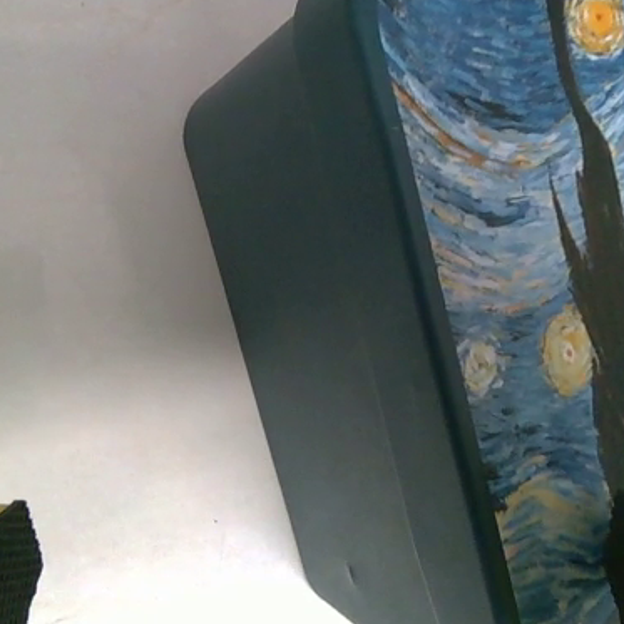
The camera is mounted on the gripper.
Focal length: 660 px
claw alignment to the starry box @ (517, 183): 0.024m right, 0.048m up.
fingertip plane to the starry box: 0.010m.
